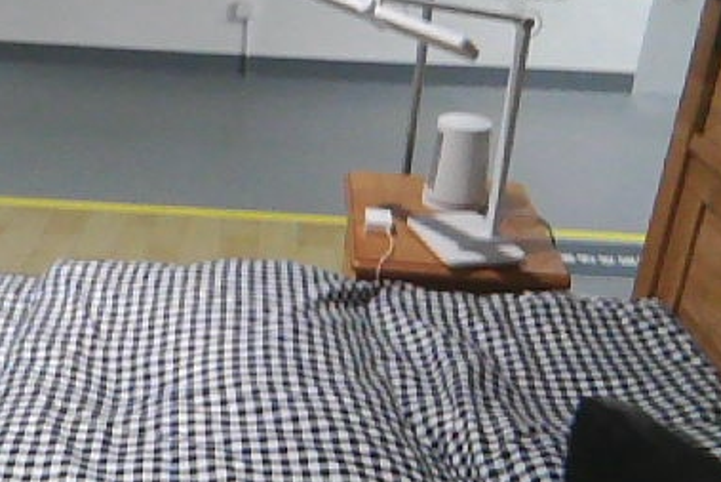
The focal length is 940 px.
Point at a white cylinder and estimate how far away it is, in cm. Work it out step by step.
Pixel: (457, 187)
Endpoints: (454, 209), (460, 113)
Apparent size = sqrt((460 - 454)^2 + (209 - 113)^2) = 96 px
True size: about 19.5 cm
Distance from the camera = focal length * true size / apparent size = 940 * 19.5 / 96 = 190.9 cm
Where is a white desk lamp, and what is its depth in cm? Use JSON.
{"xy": [461, 237], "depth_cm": 182.0}
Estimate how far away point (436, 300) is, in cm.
153.3
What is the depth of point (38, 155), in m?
3.637
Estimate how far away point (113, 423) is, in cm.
116.4
